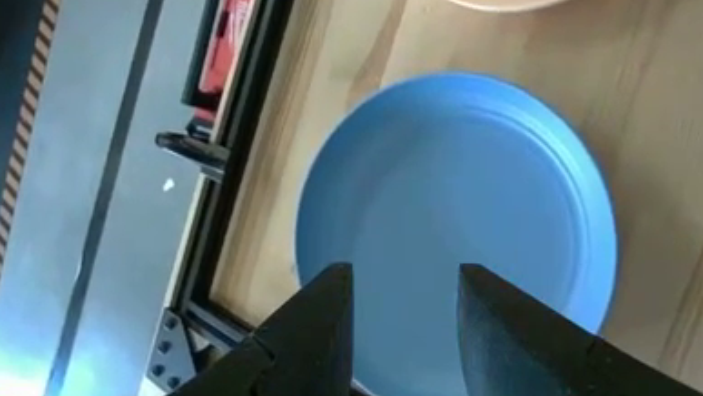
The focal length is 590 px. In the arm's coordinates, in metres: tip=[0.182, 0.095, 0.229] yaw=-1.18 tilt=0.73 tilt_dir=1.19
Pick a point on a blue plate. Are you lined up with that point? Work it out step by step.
Blue plate: pixel (473, 227)
Going straight down, the gripper lands at: (617, 274)
Error right in the picture ≈ -0.083 m
Error up in the picture ≈ 0.028 m
Picture right, in the arm's axes = (cos(yaw), sin(yaw)) = (cos(-1.18), sin(-1.18)) = (0.381, -0.925)
Picture up, in the arm's axes = (-sin(yaw), cos(yaw)) = (0.925, 0.381)
Move = error right * picture right + error up * picture up = -0.083 * (0.381, -0.925) + 0.028 * (0.925, 0.381) = (-0.006, 0.087) m
New position = tip + move = (0.182, 0.095) + (-0.006, 0.087) = (0.176, 0.182) m
Length of the move = sqrt((-0.006)^2 + 0.087^2) = 0.087 m
Lined up (within 0.02 m)? 0.087 >= 0.02, so no
